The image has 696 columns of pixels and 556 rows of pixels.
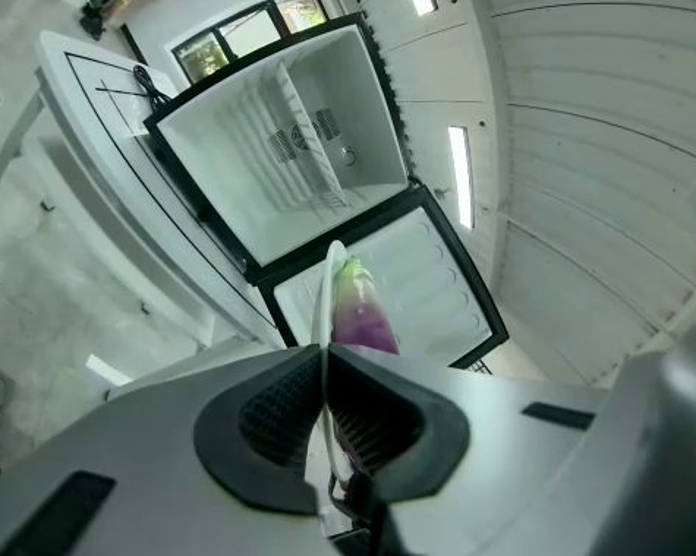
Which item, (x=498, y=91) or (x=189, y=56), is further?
(x=189, y=56)

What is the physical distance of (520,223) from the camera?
2.06m

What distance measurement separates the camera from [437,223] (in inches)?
19.11

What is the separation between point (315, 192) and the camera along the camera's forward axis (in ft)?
2.12

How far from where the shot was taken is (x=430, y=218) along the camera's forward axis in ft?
1.59

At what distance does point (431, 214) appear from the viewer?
48.3cm

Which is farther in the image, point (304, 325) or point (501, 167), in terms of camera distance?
point (501, 167)

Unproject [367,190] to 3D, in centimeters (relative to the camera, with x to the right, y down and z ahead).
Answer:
(5.3, -22.7, 55.2)

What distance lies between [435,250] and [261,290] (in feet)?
1.32

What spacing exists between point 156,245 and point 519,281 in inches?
137.36

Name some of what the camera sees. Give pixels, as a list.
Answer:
- eggplant (362,315)

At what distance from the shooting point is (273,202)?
63.0 cm

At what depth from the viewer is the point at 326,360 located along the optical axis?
10.9 centimetres

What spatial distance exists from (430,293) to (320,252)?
0.26 metres

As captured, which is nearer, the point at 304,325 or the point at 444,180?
the point at 304,325

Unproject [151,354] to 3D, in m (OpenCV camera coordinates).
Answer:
(-0.925, 0.417, 0.835)

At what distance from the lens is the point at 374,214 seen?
1.606 ft

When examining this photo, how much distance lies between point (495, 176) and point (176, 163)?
2.44 meters
